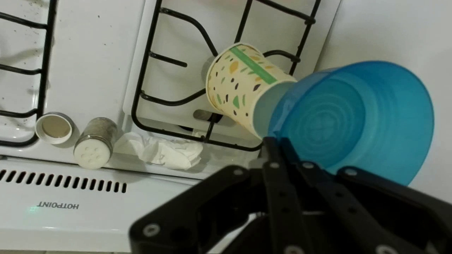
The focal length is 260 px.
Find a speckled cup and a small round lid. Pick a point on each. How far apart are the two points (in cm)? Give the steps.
Speckled cup: pixel (248, 84), depth ≈ 23.9 cm
Small round lid: pixel (91, 151), depth ≈ 31.0 cm
Gap in the image plane ≈ 19.4 cm
Depth gap = 31.0 - 23.9 = 7.1 cm
Total distance = sqrt(gap in the image plane^2 + depth gap^2) = sqrt(19.4^2 + 7.1^2) = 20.7 cm
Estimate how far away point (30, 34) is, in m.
0.347
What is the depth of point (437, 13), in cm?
31.3
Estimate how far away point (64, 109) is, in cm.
36.8
